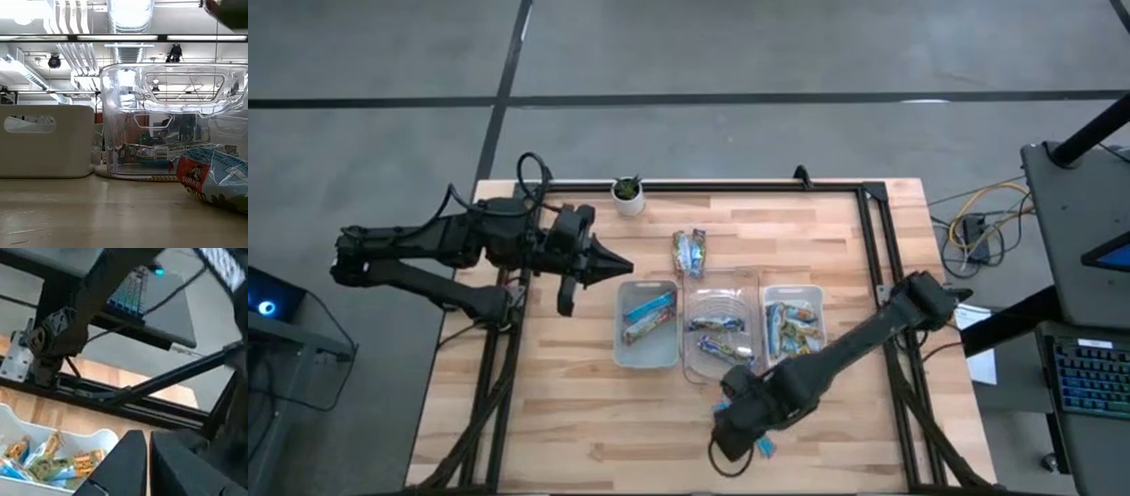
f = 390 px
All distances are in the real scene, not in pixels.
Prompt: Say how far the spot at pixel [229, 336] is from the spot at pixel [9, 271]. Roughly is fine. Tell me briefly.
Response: approx 202 cm

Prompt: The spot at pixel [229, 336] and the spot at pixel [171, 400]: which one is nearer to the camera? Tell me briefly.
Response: The nearer one is the spot at pixel [171, 400].

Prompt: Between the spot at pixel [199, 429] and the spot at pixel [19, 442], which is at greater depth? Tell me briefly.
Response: The spot at pixel [199, 429] is the more distant one.

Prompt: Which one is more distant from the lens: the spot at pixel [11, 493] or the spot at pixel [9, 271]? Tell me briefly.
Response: The more distant is the spot at pixel [9, 271].

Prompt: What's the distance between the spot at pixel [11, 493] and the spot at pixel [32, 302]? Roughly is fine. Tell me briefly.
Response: Estimated: 266 cm.

